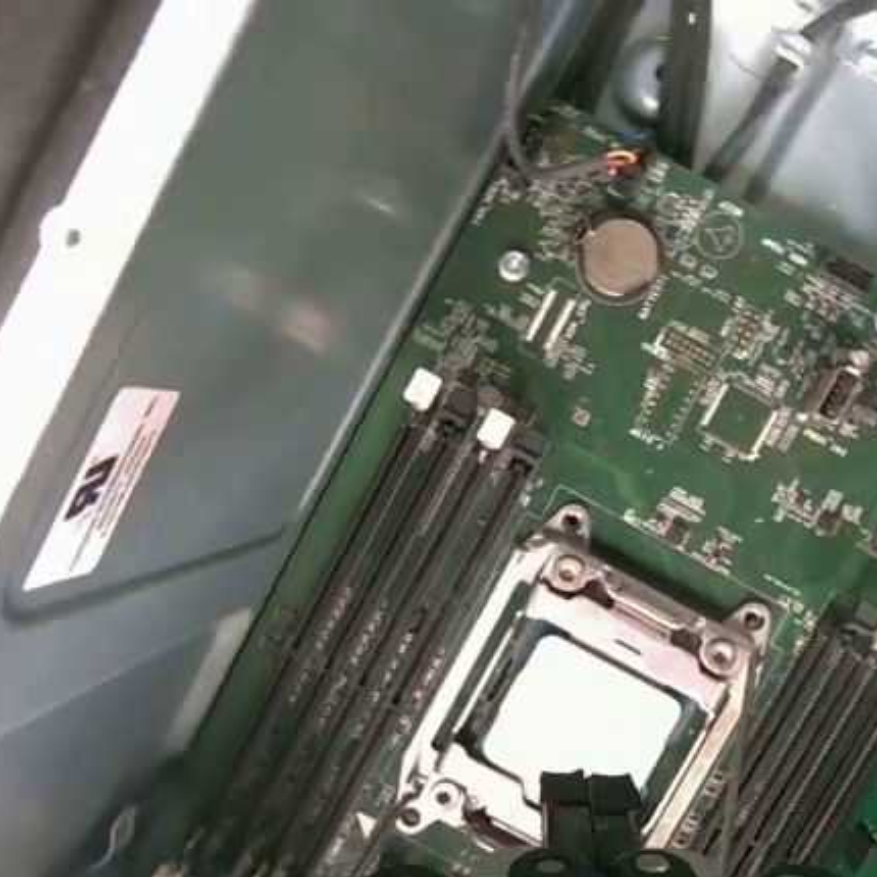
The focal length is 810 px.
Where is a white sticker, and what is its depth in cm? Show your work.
Location: (137, 419)
Edge pixels: (56, 582), (150, 389)
Apparent size = √((150 − 56)² + (582 − 389)²) = 215 px
Physical size ≈ 3.0 cm
Depth = focal length × physical size / apparent size = 810 × 3.0 / 215 = 11.3 cm
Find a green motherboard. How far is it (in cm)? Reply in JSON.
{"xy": [771, 433], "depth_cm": 21.9}
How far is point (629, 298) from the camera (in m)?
0.21
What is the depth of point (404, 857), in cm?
22.8
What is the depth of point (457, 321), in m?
0.22
